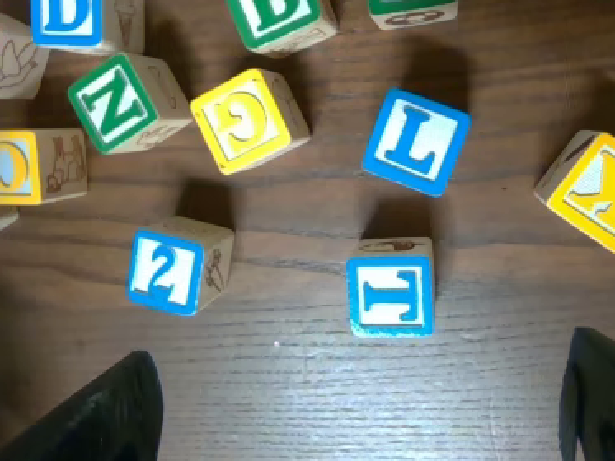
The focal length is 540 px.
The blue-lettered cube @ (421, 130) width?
about 30 mm
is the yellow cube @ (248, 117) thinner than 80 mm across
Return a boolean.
true
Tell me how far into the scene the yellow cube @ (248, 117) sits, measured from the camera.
about 192 mm
